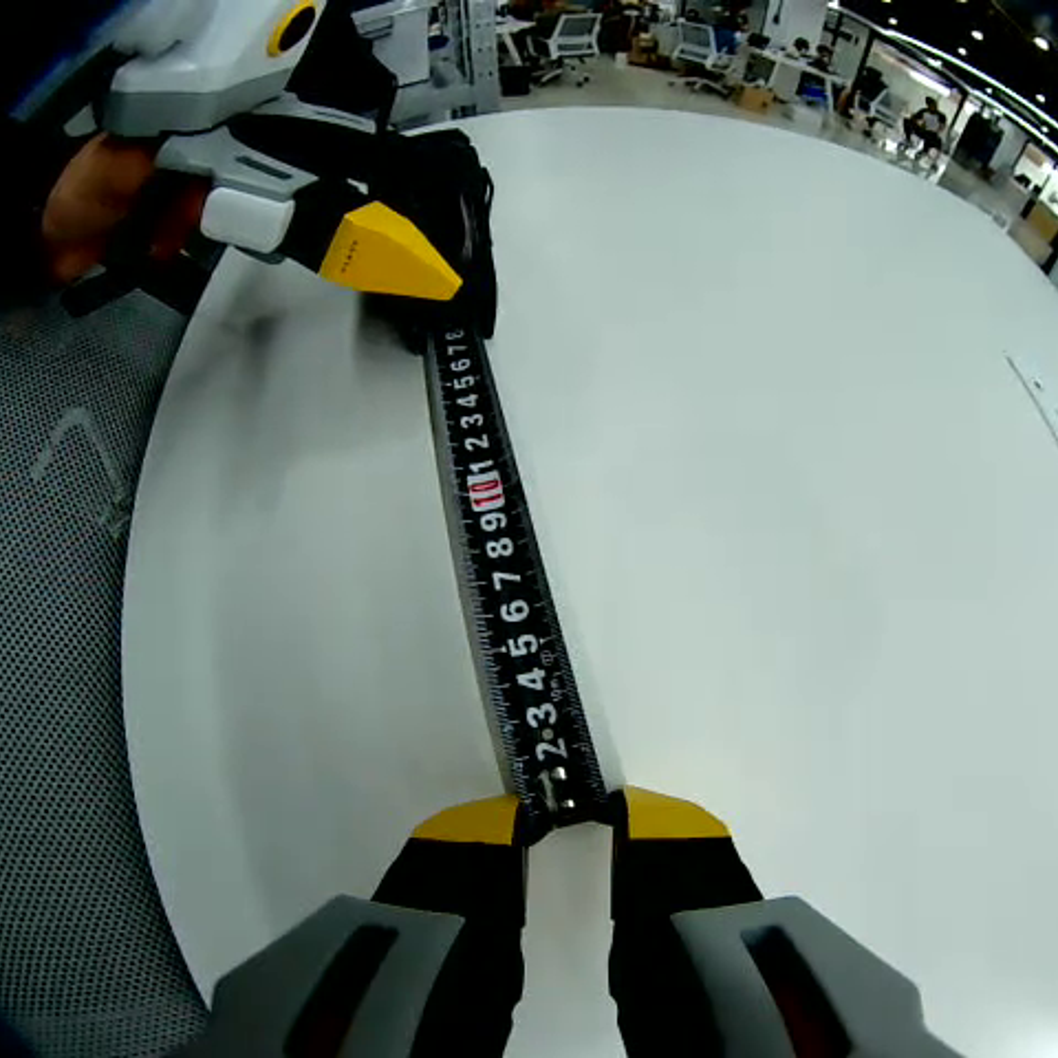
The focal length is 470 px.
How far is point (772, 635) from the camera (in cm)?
14.6
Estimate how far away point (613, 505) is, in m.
0.16
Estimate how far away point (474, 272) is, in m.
0.16
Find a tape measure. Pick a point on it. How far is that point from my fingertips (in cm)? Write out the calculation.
Where the fingertips would meet: pixel (583, 773), depth ≈ 12.5 cm
Tape measure: pixel (512, 622), depth ≈ 12.1 cm
Forward = object depth − fingertip depth = 12.1 − 12.5 = -0.4 cm
Right of the fingertips ≈ -1.9 cm
Down from the fingertips ≈ -4.6 cm
Total distance = √(forward² + right² + down²) = √((-0.4)² + (-1.9)² + (-4.6)²) = 5.0 cm
